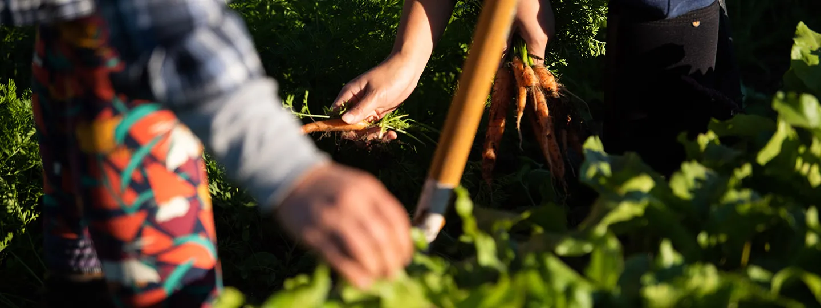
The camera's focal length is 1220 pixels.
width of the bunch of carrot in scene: 0.11 m.
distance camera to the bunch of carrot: 1.56 m.
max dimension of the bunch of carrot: 0.20 m.
